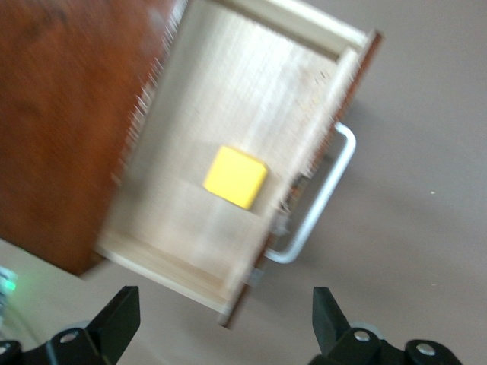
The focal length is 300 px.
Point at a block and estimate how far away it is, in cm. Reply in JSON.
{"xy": [235, 177], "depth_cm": 30.3}
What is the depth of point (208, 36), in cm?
32.2
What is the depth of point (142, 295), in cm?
52.6
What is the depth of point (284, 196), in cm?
30.4
